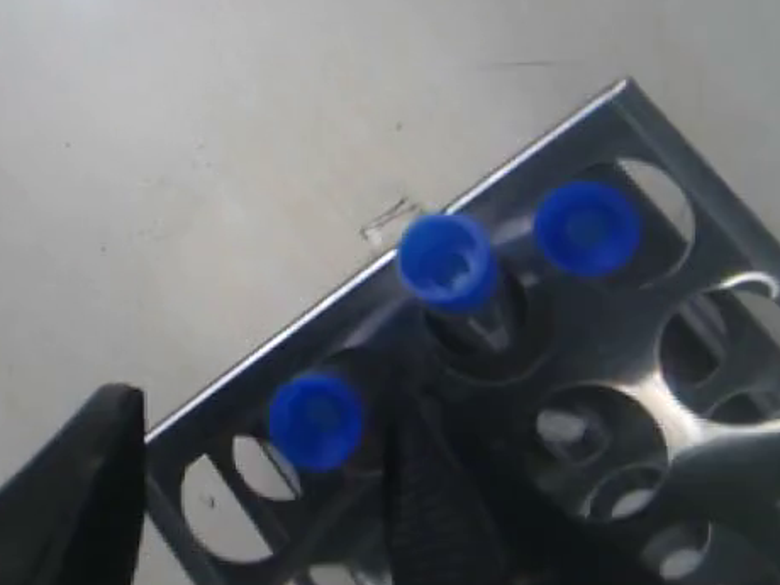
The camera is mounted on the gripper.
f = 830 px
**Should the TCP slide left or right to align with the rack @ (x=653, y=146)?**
Right.

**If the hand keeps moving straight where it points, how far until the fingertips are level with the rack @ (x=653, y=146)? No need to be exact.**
1in.

